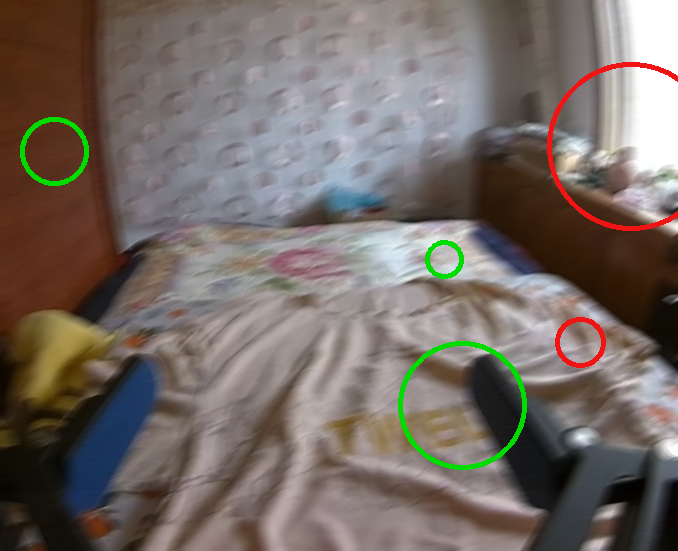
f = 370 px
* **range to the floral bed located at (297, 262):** 123.9 cm
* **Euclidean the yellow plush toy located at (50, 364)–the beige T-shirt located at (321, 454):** 41.1 cm
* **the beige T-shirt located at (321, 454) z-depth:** 27.4 cm
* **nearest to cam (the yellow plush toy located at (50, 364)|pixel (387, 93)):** the yellow plush toy located at (50, 364)
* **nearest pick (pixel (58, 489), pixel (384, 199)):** pixel (58, 489)
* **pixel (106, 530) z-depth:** 17.9 cm
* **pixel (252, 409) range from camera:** 31.4 cm
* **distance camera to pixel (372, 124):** 207.7 cm
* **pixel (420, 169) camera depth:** 222.5 cm
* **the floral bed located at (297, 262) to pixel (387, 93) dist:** 136.1 cm
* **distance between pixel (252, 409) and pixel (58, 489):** 28.2 cm
